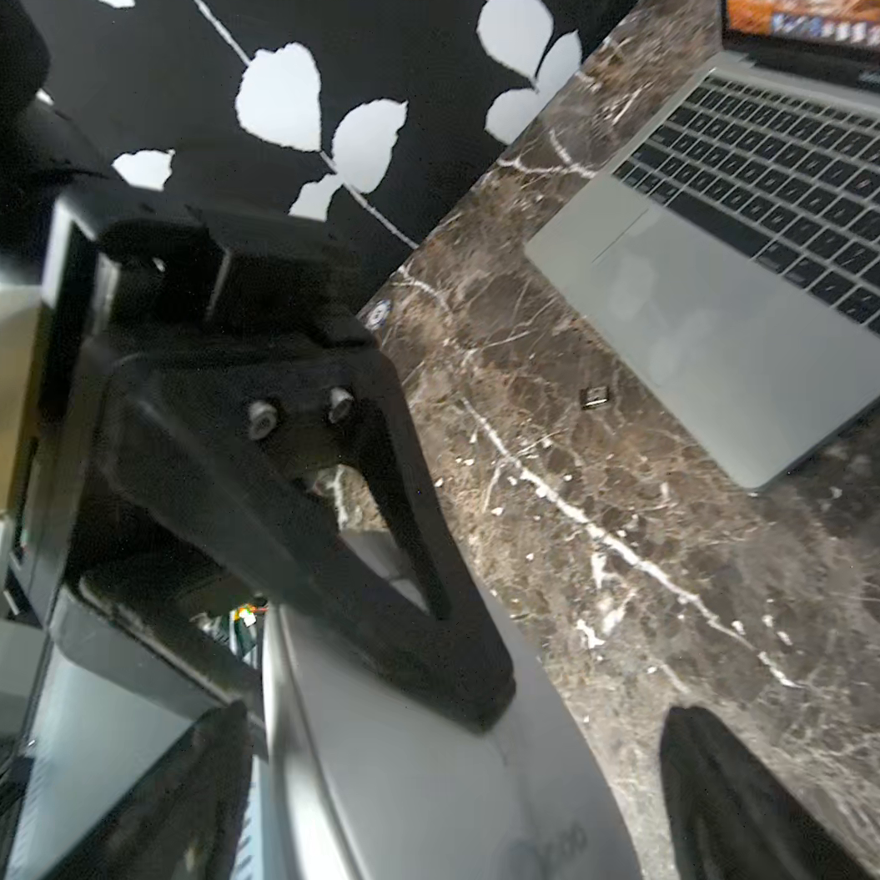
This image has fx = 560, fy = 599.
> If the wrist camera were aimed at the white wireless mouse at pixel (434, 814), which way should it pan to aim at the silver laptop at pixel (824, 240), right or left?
right
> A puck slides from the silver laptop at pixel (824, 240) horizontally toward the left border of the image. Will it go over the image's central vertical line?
yes
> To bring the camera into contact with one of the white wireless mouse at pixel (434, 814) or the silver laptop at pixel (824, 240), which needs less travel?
the white wireless mouse
